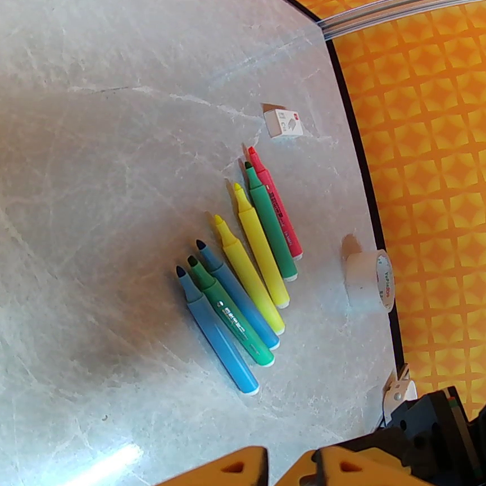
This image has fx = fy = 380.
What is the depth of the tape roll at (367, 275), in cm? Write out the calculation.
Actual size ≈ 8.3 cm
Opposite edges: (369, 251), (369, 312)
Size in the image = 312 − 251 = 61 px
Depth = focal length × actual size ÷ size in the image = 380 × 8.3 ÷ 61 = 51.7 cm
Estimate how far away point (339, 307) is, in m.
0.486
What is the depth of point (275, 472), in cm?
32.6
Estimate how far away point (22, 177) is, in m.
0.165
